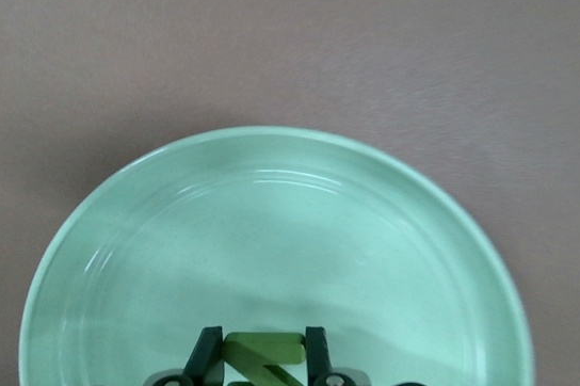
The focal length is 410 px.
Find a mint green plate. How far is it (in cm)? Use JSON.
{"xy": [243, 229], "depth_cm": 17.3}
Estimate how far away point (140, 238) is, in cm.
17.4
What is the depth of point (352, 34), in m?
0.164
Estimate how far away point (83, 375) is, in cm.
17.9
